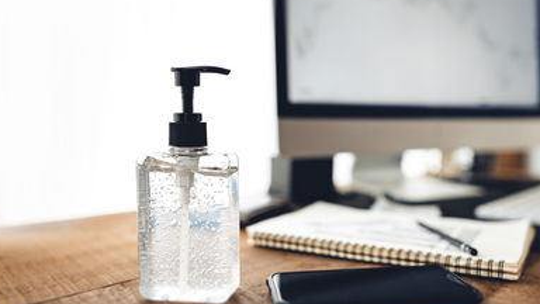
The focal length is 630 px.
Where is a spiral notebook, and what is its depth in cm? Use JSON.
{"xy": [398, 239], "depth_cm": 54.6}
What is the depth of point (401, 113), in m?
0.84
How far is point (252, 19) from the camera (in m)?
0.95
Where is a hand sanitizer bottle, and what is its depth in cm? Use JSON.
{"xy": [187, 213], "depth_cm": 44.1}
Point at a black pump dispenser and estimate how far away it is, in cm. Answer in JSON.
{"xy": [187, 118], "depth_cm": 44.6}
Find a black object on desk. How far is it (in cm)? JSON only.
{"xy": [369, 292], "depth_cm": 42.2}
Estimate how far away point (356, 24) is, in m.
0.79
